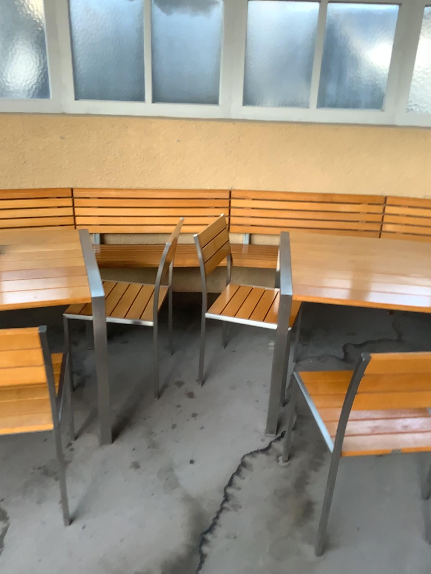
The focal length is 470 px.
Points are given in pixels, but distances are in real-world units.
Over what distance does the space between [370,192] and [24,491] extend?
278cm

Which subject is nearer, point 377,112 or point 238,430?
point 238,430

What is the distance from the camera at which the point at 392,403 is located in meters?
1.44

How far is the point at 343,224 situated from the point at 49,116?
211 cm

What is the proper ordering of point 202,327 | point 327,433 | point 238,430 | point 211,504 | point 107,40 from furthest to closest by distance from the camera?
1. point 107,40
2. point 202,327
3. point 238,430
4. point 211,504
5. point 327,433

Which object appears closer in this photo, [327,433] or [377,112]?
[327,433]

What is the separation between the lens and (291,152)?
10.9 feet

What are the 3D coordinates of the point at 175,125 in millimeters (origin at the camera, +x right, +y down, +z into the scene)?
(-270, -1064, 3252)

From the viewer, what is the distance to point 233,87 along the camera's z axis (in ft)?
10.8

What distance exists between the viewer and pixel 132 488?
1.91 metres

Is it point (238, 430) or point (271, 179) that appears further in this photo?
point (271, 179)

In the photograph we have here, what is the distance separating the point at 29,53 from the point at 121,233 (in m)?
1.30

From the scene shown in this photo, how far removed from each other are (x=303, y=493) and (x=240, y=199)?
2.06 m

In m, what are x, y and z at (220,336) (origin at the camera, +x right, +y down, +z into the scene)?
(0.03, 0.35, 3.01)

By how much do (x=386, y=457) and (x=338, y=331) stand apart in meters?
1.18

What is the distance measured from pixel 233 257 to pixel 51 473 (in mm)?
1834

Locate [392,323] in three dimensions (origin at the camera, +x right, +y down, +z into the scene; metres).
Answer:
(1.19, 0.28, 3.16)

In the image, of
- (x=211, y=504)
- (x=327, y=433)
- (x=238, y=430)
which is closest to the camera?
(x=327, y=433)

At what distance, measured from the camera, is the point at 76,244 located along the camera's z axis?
2361mm

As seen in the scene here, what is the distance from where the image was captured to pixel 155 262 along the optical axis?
10.3 feet

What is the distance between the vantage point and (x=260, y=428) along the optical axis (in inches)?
89.6

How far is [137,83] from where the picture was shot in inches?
127

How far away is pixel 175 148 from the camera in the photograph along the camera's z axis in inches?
129
